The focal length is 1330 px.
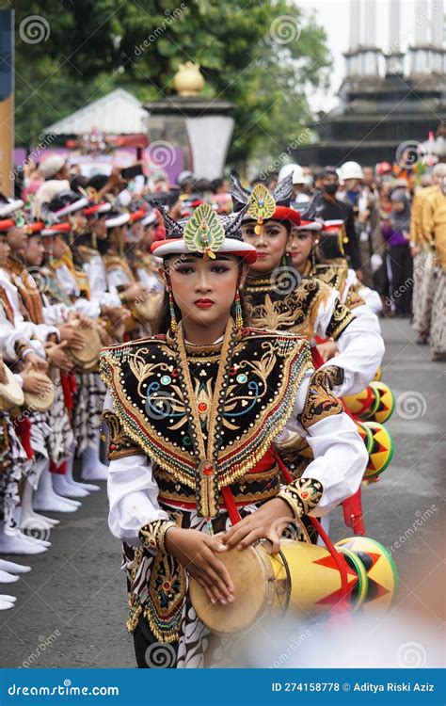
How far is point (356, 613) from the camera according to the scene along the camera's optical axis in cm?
414

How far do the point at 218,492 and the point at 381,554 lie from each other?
0.64 metres

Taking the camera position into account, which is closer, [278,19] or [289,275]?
[289,275]

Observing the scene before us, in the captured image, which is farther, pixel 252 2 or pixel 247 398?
pixel 252 2

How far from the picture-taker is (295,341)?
4184mm

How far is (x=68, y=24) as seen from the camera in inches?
1161

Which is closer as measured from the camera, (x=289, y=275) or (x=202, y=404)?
(x=202, y=404)

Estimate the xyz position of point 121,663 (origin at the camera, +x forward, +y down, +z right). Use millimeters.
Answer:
(5957, 1388, -453)

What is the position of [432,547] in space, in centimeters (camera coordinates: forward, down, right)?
(796, 116, 125)

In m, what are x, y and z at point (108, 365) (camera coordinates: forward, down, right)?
(4.20, 0.04, -0.36)

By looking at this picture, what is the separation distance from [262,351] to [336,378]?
220 centimetres

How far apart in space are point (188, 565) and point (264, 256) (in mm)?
2532

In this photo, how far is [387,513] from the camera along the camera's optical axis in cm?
894

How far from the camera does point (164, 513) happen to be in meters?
3.96

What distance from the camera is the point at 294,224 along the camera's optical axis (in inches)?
247

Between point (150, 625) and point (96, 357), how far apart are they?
550cm

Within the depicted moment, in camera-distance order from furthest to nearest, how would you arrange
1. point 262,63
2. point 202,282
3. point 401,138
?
point 262,63
point 401,138
point 202,282

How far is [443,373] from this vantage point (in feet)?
52.5

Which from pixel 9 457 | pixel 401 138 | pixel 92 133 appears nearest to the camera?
pixel 9 457

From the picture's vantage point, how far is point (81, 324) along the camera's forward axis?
933 centimetres

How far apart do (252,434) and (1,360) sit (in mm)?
3497

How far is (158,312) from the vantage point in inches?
175

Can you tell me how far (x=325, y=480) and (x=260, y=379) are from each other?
38cm
